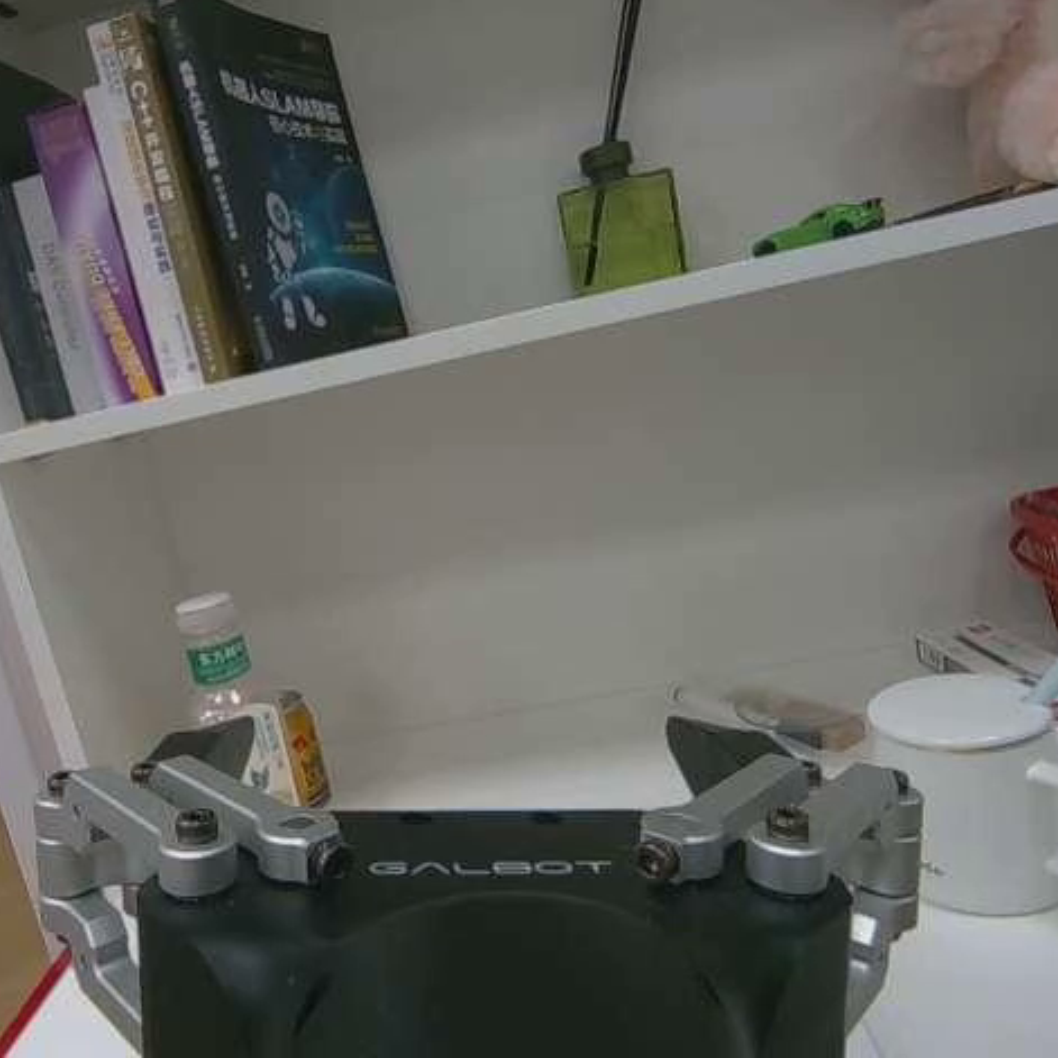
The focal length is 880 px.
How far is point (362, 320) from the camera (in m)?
0.671
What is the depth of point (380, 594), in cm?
79.7
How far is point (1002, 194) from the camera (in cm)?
52.6
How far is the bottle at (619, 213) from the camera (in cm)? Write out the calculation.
Physical size ~ 8.7 cm
Opposite edges: (561, 223), (676, 204)
Size in the image = sqrt((676 - 561)**2 + (223 - 204)**2) = 117 px
Distance from the camera = focal length * physical size / size in the image = 880 * 8.7 / 117 = 65.4 cm
